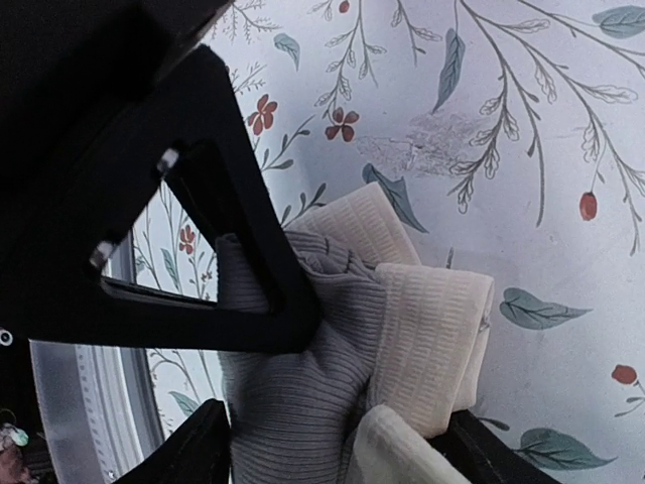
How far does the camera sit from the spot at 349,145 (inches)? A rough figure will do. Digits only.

5

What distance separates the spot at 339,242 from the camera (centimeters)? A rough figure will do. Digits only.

10

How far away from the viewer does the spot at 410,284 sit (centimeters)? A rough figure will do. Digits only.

9

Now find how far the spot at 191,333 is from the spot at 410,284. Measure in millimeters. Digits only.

57

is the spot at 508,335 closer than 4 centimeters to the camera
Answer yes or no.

no

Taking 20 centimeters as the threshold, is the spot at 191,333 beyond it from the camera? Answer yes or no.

no

